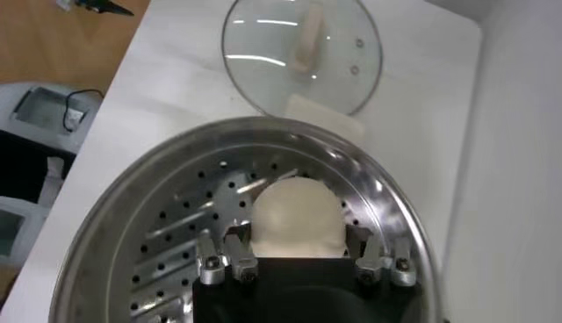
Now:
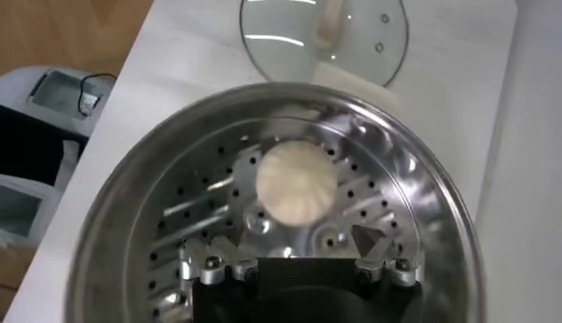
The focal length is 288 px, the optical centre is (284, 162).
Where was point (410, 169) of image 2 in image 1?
[377, 192]
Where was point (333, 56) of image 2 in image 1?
[313, 76]
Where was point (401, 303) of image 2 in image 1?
on the gripper
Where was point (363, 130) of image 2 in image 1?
[335, 156]
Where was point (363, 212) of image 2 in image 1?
hidden
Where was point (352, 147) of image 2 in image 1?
[326, 170]
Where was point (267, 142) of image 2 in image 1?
[245, 167]
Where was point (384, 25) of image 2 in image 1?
[358, 49]
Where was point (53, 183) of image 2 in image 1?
[36, 201]
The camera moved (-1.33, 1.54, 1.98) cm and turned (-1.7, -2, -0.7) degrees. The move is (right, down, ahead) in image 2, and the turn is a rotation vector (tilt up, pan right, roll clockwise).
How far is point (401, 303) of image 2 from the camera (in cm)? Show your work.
In image 1: it moves with the camera, so can't triangulate
Depth by eye ≈ 13.1 cm
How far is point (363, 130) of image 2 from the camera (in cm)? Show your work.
In image 1: (335, 156)
Lens distortion: small
With the camera's turn undone = (335, 156) rotated by (1.7, 2, 0.7) degrees = (346, 148)
Shift in y = 148 - 130 = 18 px
Pixels from centre = 148 - 162 = -14 px
Depth = (focal length · move down - pixels from centre · move ahead) / shift = (288 · 1.54 - (-14) · 1.98) / 18 = (443.52 - (-27.72)) / 18 = 471.24 / 18 = 26.2 cm
